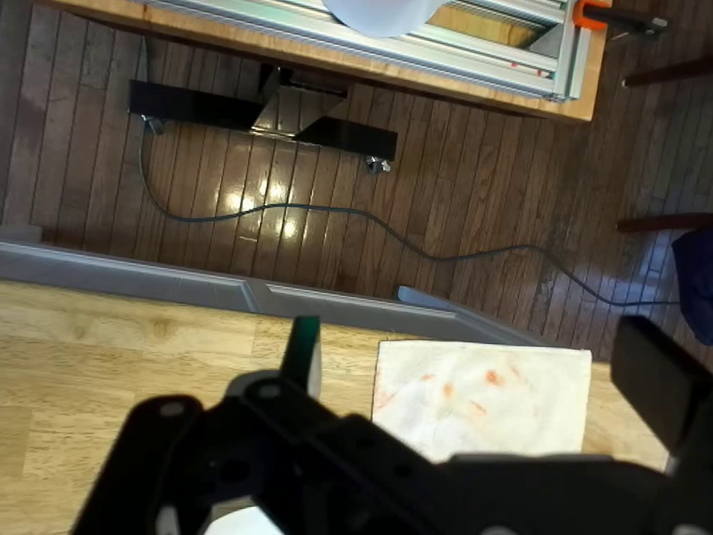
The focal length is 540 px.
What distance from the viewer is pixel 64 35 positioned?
1251 millimetres

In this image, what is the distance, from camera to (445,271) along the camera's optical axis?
1.554 metres

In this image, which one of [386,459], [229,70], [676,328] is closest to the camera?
[386,459]

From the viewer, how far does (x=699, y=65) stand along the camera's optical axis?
136.4cm

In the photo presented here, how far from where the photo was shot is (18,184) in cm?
126.7

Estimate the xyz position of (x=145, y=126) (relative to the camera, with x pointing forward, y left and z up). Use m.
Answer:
(1.315, 0.503, 0.337)

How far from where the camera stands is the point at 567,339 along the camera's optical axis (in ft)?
5.531

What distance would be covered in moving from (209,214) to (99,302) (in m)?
0.907

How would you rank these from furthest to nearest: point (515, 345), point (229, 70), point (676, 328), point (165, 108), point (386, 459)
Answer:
point (676, 328) > point (229, 70) > point (165, 108) > point (515, 345) > point (386, 459)

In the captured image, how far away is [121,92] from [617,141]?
140.0cm

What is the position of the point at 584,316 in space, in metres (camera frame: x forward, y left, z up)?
(1.695, -0.717, -0.155)

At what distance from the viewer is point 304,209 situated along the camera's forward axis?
143.2 cm

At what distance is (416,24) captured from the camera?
546mm

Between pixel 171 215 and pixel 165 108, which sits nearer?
pixel 165 108

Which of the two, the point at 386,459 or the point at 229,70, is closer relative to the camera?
the point at 386,459

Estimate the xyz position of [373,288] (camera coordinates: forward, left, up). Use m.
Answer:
(1.506, -0.049, -0.059)

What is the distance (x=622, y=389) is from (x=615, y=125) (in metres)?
1.720

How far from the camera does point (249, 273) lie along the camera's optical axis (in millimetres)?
1419

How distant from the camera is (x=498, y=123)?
154.3 cm

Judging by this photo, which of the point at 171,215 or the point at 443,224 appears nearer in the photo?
the point at 171,215

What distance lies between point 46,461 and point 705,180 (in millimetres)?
1965

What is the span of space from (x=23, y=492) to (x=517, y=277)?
1376mm

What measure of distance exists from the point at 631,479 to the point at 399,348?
483 mm
